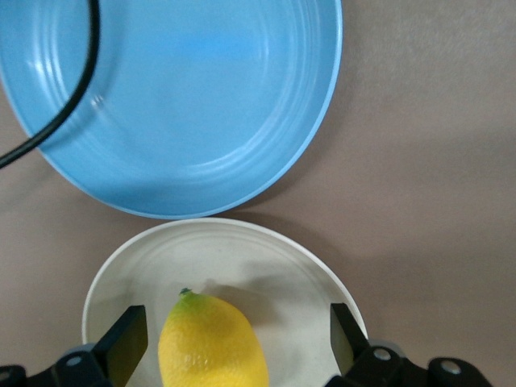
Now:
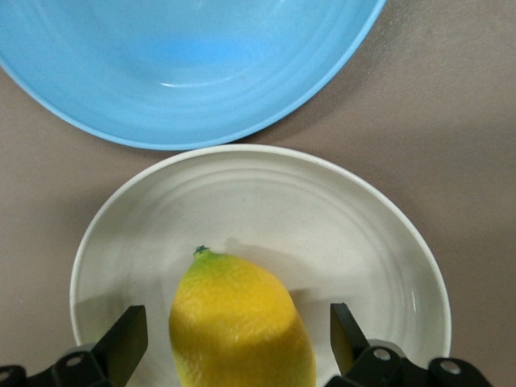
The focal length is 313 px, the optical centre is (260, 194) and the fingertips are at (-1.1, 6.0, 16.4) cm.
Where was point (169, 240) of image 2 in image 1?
[161, 278]
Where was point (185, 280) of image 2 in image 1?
[172, 315]
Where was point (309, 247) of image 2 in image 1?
[269, 288]
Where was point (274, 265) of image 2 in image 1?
[241, 301]
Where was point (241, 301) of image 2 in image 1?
[211, 334]
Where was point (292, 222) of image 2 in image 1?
[256, 269]
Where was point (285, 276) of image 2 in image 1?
[250, 309]
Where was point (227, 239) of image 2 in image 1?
[207, 280]
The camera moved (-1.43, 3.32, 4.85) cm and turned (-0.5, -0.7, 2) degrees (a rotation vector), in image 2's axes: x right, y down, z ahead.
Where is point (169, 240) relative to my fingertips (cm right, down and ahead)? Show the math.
Same point in image 1: (161, 278)
Lens distortion: small
Without the rotation = (161, 278) rotated by (0.5, 0.7, -2) degrees = (168, 278)
Parallax in y = 278 - 240 = 38 px
Pixels from centre = 278 - 194 = 84 px
Depth = (focal length * move down - pixels from centre * move ahead) / parallax = (313 * 3.32 - 84 * 4.85) / 38 = (1039.16 - 407.4) / 38 = 631.76 / 38 = 16.6 cm
Right of the camera = (x - centre x) * depth / focal length = (169 - 260) * 16.6 / 313 = -4.8 cm
Down from the camera = (y - centre y) * depth / focal length = (240 - 194) * 16.6 / 313 = 2.4 cm
From the fingertips = (right, down, depth) - fingertips = (-4.8, 2.4, 16.6) - (-1.1, 6.0, 16.4) = (-3.7, -3.6, 0.2) cm
If I closed now, would that point be between the fingertips? no
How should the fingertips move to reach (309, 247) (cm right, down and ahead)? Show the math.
Same point in image 1: (269, 288)
Lens distortion: small
Without the rotation = (269, 288) rotated by (0.5, 0.7, -2) degrees = (276, 285)
Parallax in y = 285 - 247 = 38 px
Pixels from centre = 285 - 194 = 91 px
Depth = (focal length * move down - pixels from centre * move ahead) / parallax = (313 * 3.32 - 91 * 4.85) / 38 = (1039.16 - 441.35) / 38 = 597.81 / 38 = 15.7 cm
Right of the camera = (x - centre x) * depth / focal length = (309 - 260) * 15.7 / 313 = 2.5 cm
Down from the camera = (y - centre y) * depth / focal length = (247 - 194) * 15.7 / 313 = 2.7 cm
From the fingertips = (right, down, depth) - fingertips = (2.5, 2.7, 15.7) - (-1.1, 6.0, 16.4) = (3.6, -3.3, -0.7) cm
If I closed now, would that point be between the fingertips? no
